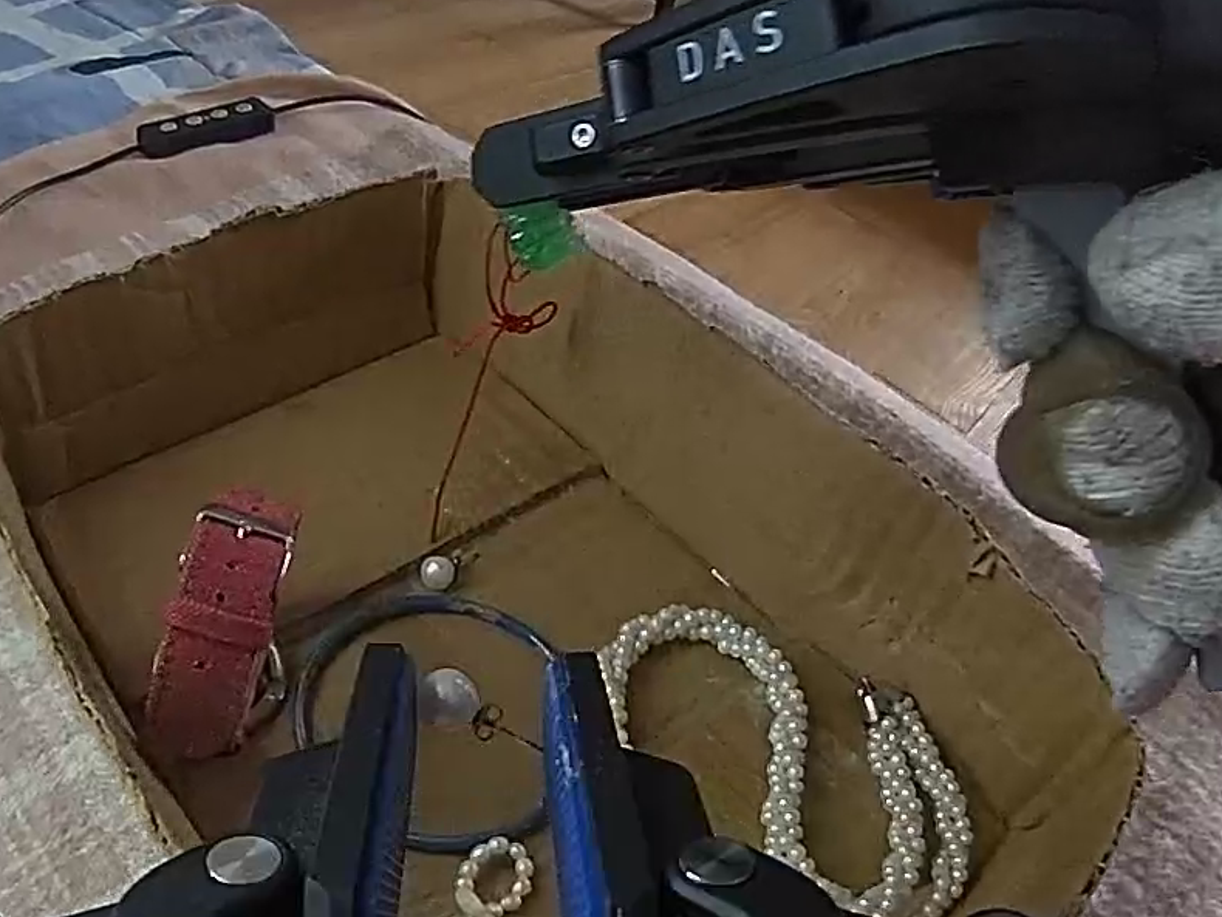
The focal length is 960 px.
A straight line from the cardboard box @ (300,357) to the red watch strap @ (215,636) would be 5.5 in long.
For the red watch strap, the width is 0.8 in.
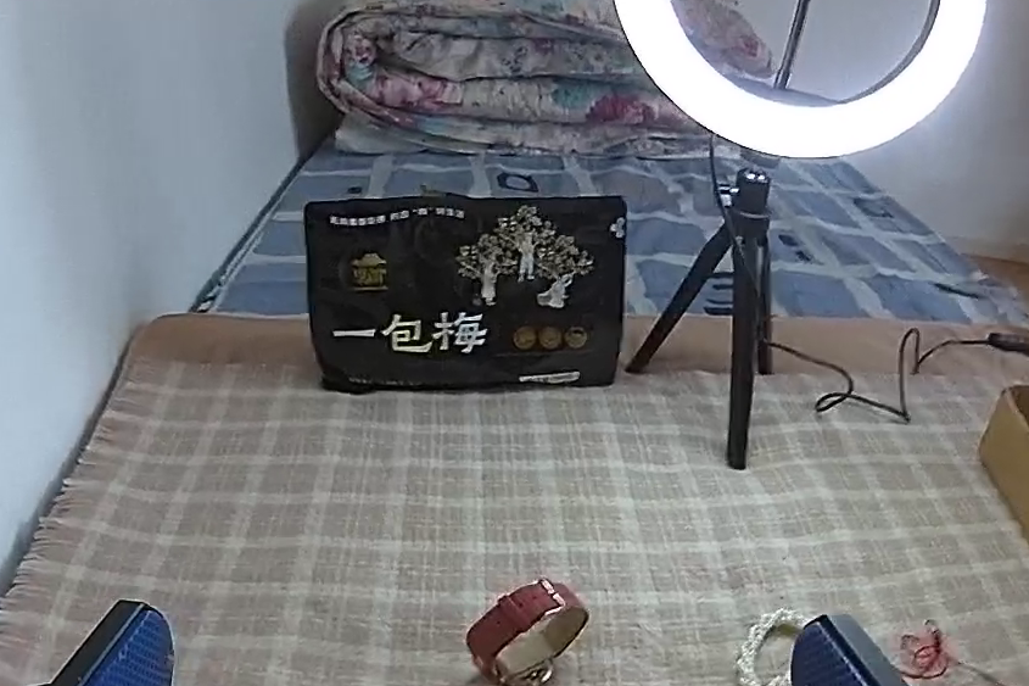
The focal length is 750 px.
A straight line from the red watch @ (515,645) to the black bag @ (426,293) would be 11.3 in long.
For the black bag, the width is 5.6 in.
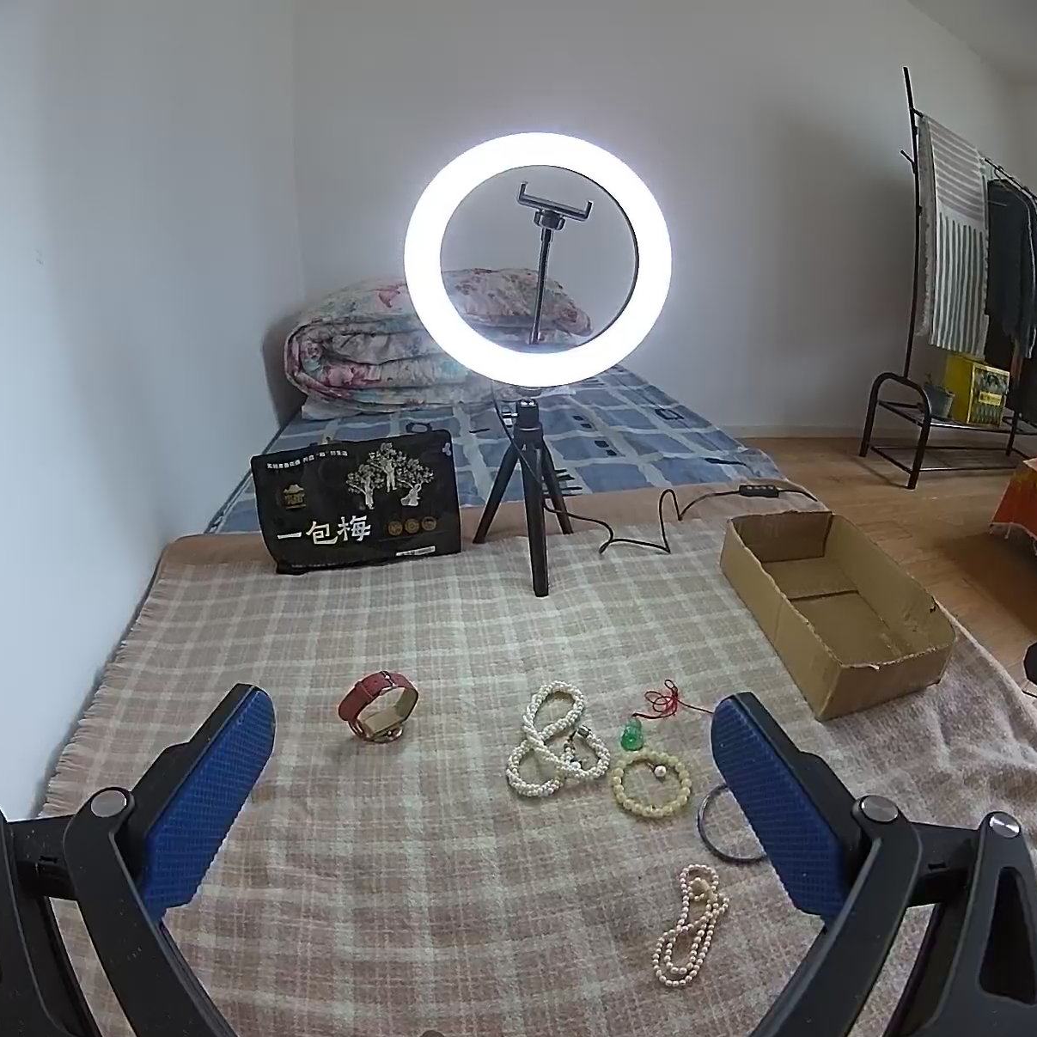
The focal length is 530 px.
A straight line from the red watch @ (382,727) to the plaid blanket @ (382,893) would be 5.7 in long.
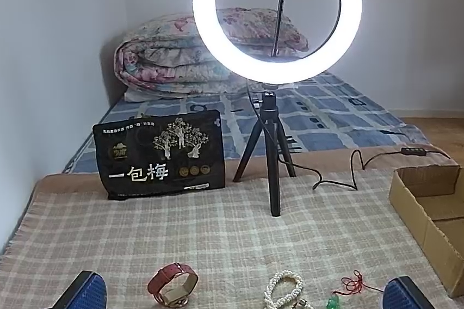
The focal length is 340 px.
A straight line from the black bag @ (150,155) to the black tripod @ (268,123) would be 8.6 in long.
